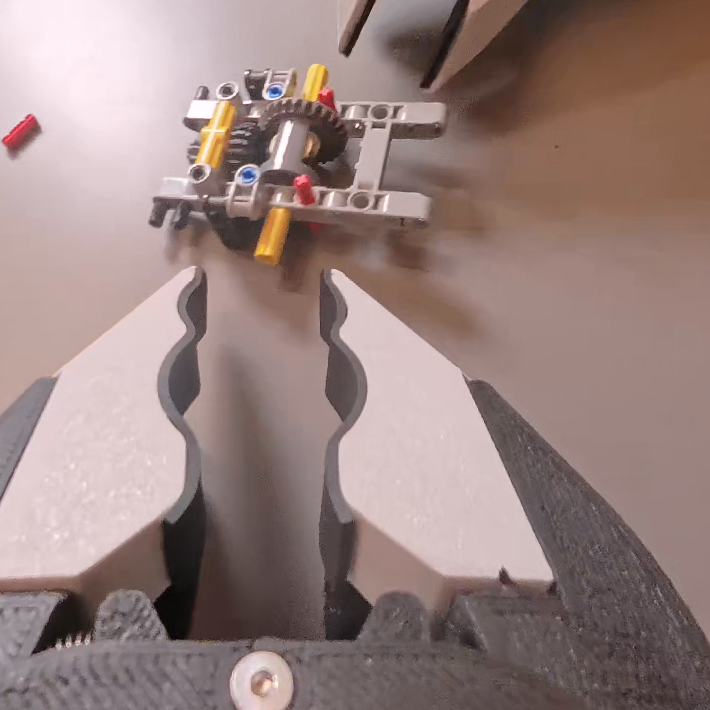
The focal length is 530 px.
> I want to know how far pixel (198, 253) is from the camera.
~166 mm
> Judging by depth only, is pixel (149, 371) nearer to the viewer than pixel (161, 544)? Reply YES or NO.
NO
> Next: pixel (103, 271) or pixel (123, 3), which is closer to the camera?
pixel (103, 271)
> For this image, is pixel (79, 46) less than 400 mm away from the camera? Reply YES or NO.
YES
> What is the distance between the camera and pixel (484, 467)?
~84 mm
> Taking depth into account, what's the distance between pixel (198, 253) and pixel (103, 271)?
~32 mm
